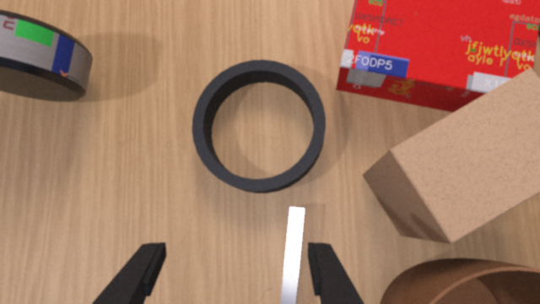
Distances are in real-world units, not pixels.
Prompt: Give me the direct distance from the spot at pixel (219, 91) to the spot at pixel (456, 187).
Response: 16.8 centimetres.

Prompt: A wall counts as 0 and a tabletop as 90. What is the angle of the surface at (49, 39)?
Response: 35 deg.

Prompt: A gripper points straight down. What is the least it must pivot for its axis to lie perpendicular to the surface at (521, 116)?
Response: 0 deg.

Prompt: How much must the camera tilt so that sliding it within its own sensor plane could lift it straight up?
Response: 78 deg.

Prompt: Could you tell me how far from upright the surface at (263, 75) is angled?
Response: 0 deg.

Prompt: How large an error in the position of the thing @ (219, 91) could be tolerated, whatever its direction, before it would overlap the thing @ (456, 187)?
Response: 3.3 centimetres.

